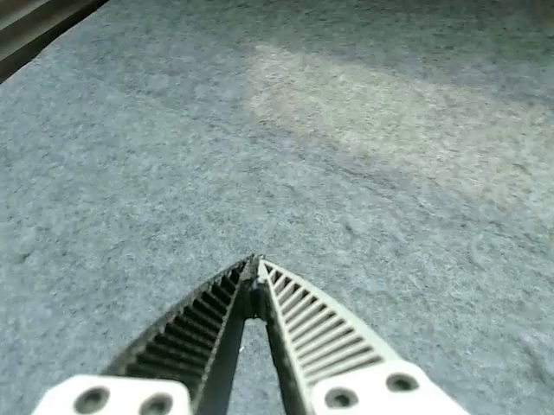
Determine the additional camera distance of point <492, 31> over point <365, 173>. Give it in cm. Round it.
Answer:
6 centimetres
From this vantage point, how far off is point <455, 60>? Give it in cm. Round it.
Answer:
29 centimetres
Which one's further back, point <463, 260> or point <86, 163>?
Answer:
Point <86, 163>
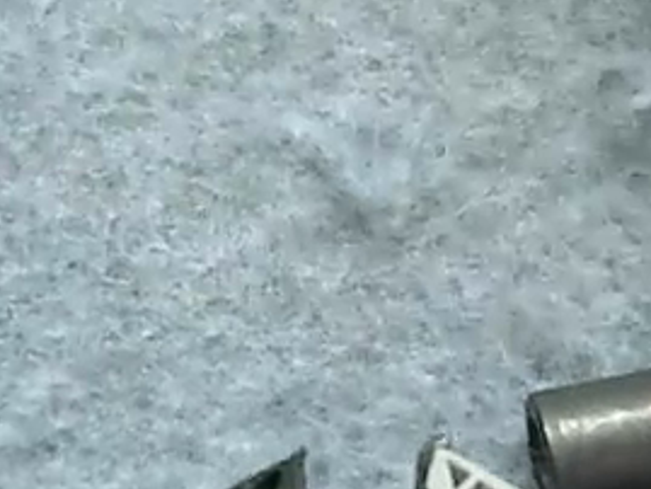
From this vantage point, how far off is point <410, 44>? Give it in cm. Round it.
Answer:
16 centimetres
Which one's further back, point <95, 8> or point <519, 475>?
Answer:
Point <95, 8>
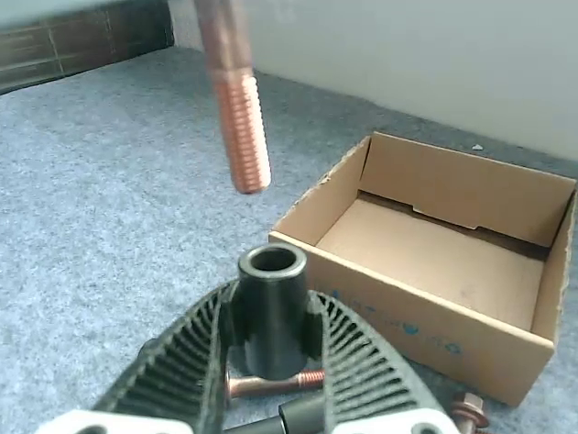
From this vantage point, how far off is point <303, 128>? Give it in cm. Round it.
Answer:
47 centimetres
Which one's further back, point <365, 327> or point <418, 16>?
Answer:
Point <418, 16>
